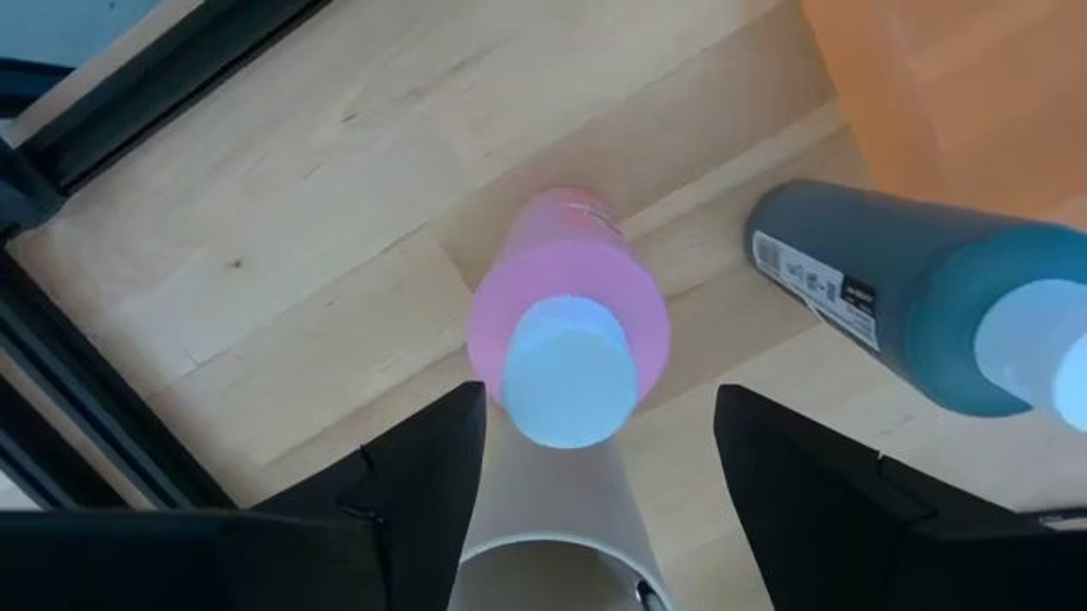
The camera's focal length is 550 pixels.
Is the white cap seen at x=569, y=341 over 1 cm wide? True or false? true
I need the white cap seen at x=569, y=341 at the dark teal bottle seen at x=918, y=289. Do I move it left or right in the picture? right
